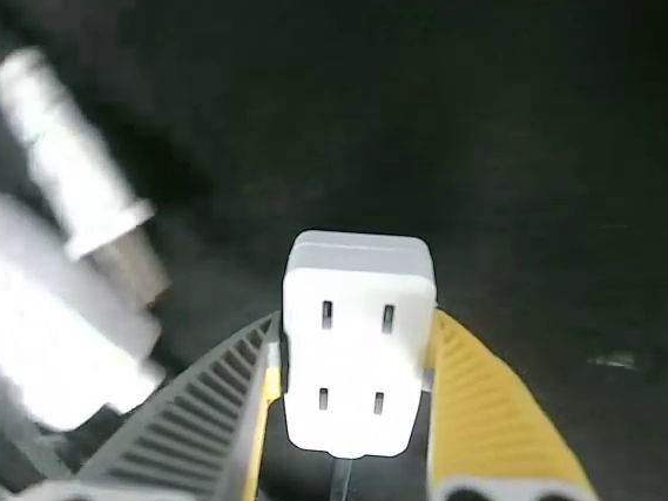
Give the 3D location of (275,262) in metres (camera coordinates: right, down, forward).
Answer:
(-0.014, 0.003, 0.131)

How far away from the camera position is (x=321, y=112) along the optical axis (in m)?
0.116

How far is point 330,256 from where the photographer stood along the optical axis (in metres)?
0.107

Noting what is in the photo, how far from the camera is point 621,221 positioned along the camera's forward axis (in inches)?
5.19

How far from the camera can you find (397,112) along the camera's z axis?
117 mm

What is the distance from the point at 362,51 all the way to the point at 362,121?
1.4 cm

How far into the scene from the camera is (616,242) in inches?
5.29

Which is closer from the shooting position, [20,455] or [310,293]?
[310,293]

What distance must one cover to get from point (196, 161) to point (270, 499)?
10.9 centimetres

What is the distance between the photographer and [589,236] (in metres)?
0.133

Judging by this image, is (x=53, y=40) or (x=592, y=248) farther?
(x=592, y=248)

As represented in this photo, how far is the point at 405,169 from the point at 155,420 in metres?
0.074

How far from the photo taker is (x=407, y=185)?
0.407ft

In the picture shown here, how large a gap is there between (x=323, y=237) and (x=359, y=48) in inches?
1.57

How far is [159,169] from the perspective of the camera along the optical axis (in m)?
0.120

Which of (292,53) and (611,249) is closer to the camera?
(292,53)

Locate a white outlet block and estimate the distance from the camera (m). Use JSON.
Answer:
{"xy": [361, 282], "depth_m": 0.105}

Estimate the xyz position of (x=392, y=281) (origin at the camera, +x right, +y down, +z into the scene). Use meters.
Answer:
(0.012, 0.006, 0.105)
